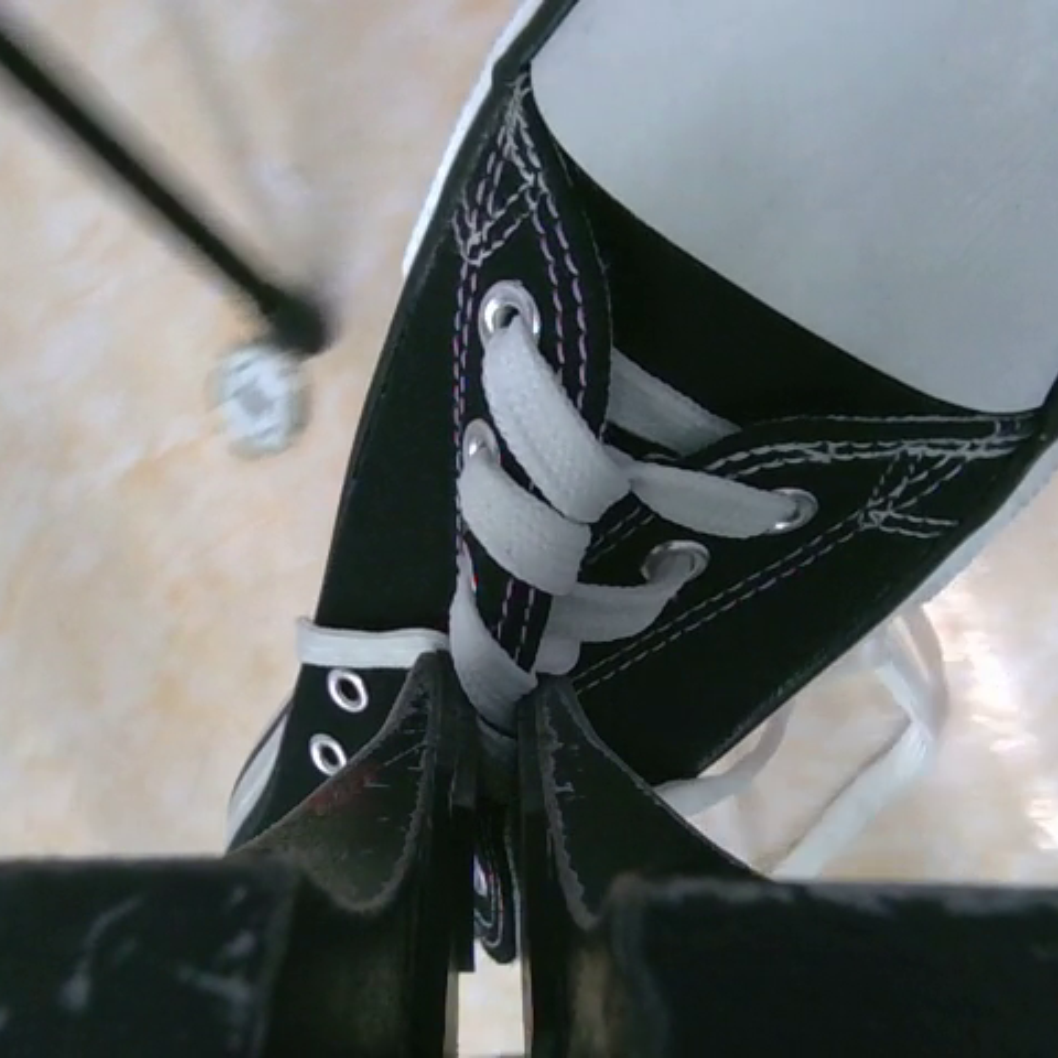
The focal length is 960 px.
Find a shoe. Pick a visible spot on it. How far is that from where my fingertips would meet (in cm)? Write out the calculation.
Where the fingertips would meet: pixel (497, 667), depth ≈ 14.9 cm
Shoe: pixel (812, 232), depth ≈ 10.6 cm
Ahead = object depth - fingertip depth = 10.6 - 14.9 = -4.3 cm
Right of the fingertips ≈ 3.6 cm
Down from the fingertips ≈ -5.4 cm
Total distance = √(ahead² + right² + down²) = √((-4.3)² + 3.6² + (-5.4)²) = 7.8 cm
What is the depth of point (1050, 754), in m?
0.232
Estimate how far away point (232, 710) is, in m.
0.377
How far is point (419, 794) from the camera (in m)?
0.088
